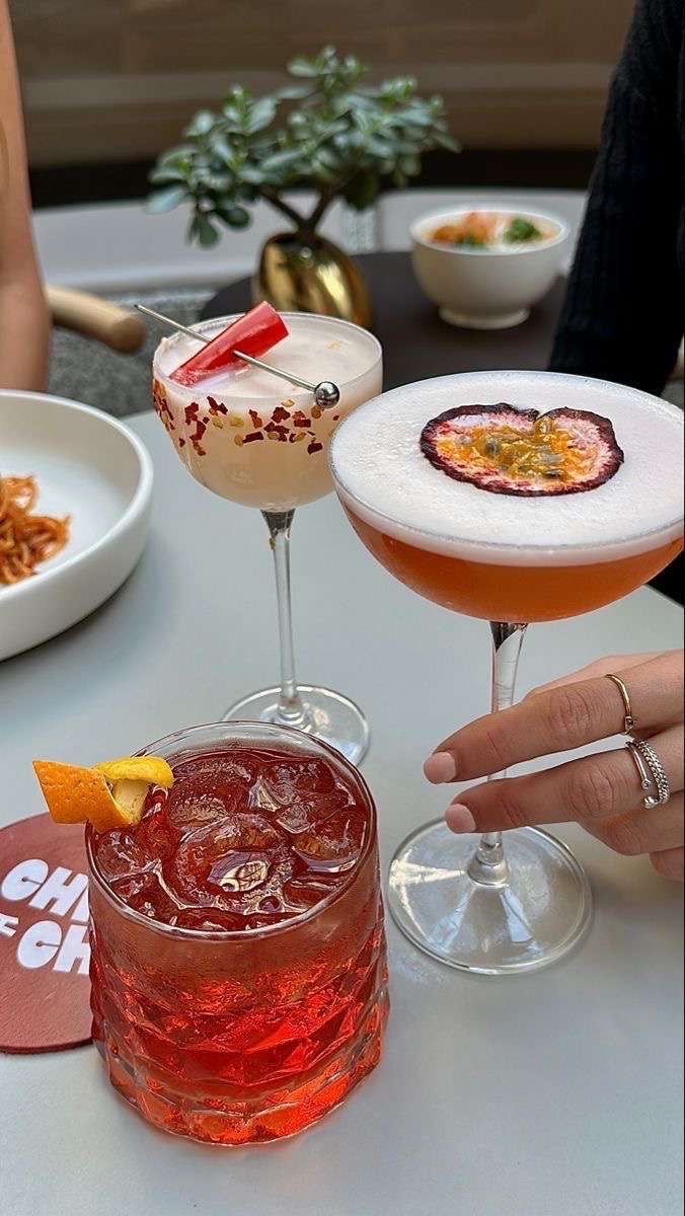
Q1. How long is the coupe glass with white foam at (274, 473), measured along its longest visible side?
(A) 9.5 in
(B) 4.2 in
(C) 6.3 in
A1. C

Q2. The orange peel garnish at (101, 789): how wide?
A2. 0.8 in

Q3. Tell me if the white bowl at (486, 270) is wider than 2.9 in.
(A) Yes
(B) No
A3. A

